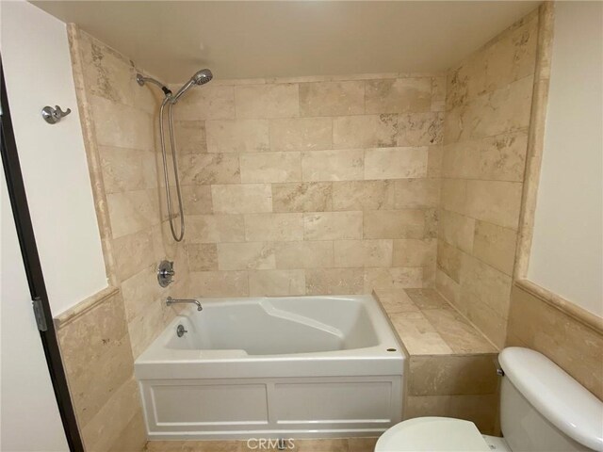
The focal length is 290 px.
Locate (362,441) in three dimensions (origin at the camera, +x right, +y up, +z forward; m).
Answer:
(0.35, -1.23, 1.63)

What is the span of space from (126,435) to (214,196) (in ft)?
4.94

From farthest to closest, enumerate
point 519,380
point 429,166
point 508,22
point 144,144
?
point 429,166
point 144,144
point 508,22
point 519,380

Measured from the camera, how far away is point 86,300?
125cm

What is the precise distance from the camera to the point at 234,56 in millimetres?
1621

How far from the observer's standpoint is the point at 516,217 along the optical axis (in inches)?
51.5

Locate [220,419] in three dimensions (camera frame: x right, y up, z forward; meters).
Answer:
(-0.48, -1.13, 1.66)

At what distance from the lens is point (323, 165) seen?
2.11 metres

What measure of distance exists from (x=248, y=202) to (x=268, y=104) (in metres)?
0.73

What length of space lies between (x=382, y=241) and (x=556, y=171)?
1203mm

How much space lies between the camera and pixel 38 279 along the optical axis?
102cm

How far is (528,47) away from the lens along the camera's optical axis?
4.04 feet

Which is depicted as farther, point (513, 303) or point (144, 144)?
point (144, 144)

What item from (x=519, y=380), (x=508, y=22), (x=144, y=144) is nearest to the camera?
(x=519, y=380)

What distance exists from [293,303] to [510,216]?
1.56m

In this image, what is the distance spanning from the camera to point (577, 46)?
1.03 metres

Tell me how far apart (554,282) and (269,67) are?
1.85 metres

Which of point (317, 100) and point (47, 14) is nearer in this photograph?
point (47, 14)

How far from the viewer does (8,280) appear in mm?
931

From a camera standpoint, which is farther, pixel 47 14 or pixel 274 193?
pixel 274 193

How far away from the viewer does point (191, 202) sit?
7.14 ft

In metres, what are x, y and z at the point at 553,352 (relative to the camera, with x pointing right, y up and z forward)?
(0.97, -0.49, 1.10)

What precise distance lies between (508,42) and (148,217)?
83.2 inches
